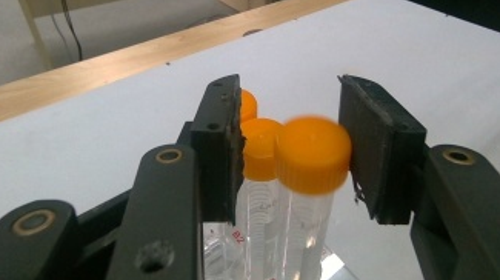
[request] Check whether the orange cap at (313,142) measures more than 4 centimetres from side to side. True or false?
[reply] False.
